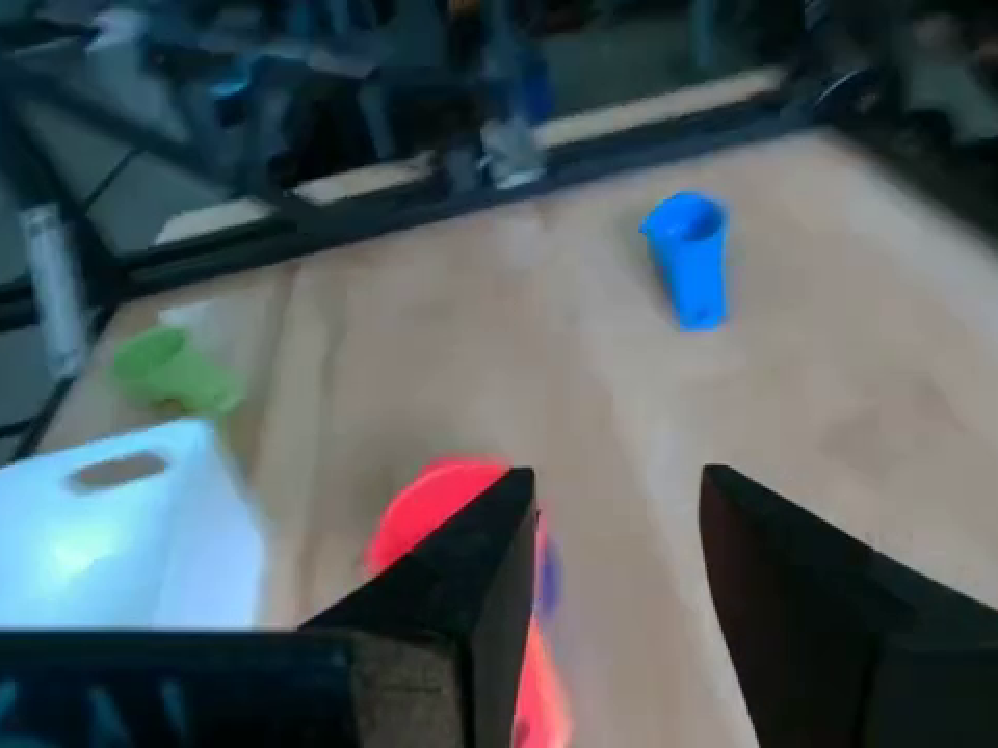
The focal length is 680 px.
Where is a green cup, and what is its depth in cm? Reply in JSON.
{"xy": [165, 372], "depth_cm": 48.7}
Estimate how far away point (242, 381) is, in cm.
52.3
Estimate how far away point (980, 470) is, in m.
0.35
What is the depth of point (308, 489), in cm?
42.3
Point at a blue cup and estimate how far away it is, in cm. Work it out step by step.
Pixel: (683, 227)
Edge pixels: (655, 261), (722, 261)
Apparent size = 722 - 655 = 67 px
Actual size ≈ 5.0 cm
Depth = focal length · actual size / apparent size = 680 · 5.0 / 67 = 50.7 cm
